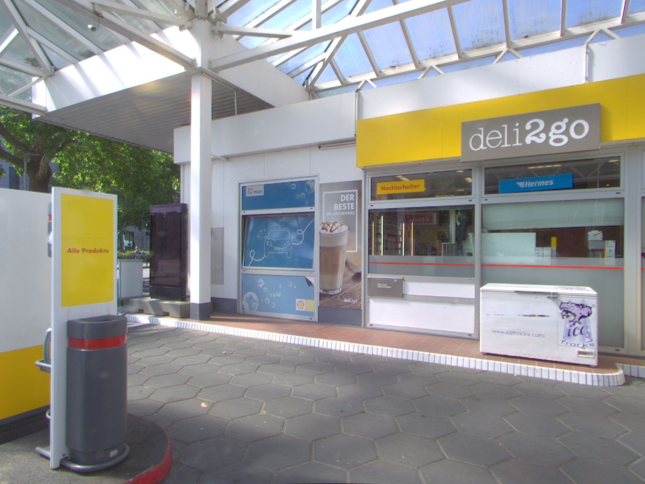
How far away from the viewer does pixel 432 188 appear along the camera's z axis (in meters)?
9.47

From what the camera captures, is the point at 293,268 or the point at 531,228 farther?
the point at 293,268

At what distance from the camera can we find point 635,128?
509 centimetres

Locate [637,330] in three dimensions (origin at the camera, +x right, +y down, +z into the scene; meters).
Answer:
(4.29, 1.16, 5.28)

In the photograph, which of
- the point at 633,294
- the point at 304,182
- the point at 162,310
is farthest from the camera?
the point at 162,310

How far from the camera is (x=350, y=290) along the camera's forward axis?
7.37 m

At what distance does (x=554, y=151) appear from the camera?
18.1ft

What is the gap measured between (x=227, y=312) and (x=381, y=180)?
14.3 ft

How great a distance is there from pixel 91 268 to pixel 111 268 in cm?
14

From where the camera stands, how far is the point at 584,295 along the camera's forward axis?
4.85 metres

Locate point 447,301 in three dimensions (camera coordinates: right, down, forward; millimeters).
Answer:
(2080, 959, 6510)

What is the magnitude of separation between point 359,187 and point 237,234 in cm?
305

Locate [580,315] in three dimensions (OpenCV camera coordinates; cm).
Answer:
(322, 88, 485)

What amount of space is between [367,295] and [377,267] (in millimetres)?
532

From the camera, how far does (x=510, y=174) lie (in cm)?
746

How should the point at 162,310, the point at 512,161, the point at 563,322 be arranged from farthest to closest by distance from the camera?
the point at 162,310
the point at 512,161
the point at 563,322

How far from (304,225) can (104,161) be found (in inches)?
763

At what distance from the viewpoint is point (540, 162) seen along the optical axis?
5.90 metres

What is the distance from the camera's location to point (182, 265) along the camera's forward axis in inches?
340

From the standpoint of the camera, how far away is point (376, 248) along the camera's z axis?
7960mm

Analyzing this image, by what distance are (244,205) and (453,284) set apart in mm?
4683

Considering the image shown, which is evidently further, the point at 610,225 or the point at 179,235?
the point at 179,235
